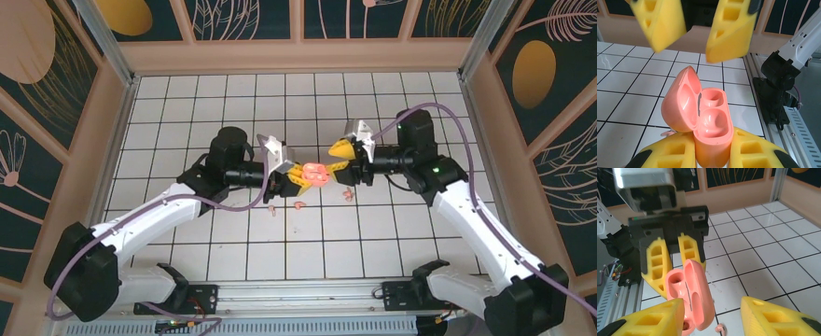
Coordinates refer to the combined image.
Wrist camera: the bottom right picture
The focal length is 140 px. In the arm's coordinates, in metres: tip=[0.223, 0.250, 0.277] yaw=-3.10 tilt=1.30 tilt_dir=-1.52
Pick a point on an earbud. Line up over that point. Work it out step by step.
Earbud: at (719, 329)
Going straight down, the gripper lands at: (713, 315)
Error right in the picture: about 0.005 m
Error up in the picture: about 0.073 m (measured in the arm's xy plane; from this camera angle, the point appears below the landing spot)
Picture right, in the arm's axes = (cos(yaw), sin(yaw)) = (cos(-3.10), sin(-3.10)) = (-0.999, -0.042)
Picture up, in the arm's axes = (-sin(yaw), cos(yaw)) = (0.042, -0.999)
Move = error right * picture right + error up * picture up = 0.005 * (-0.999, -0.042) + 0.073 * (0.042, -0.999) = (-0.002, -0.073) m
New position = tip + move = (0.223, 0.250) + (-0.002, -0.073) = (0.221, 0.177) m
Length of the move = sqrt((-0.002)^2 + (-0.073)^2) = 0.073 m
Lined up before moving (within 0.02 m)? 0.073 >= 0.02, so no
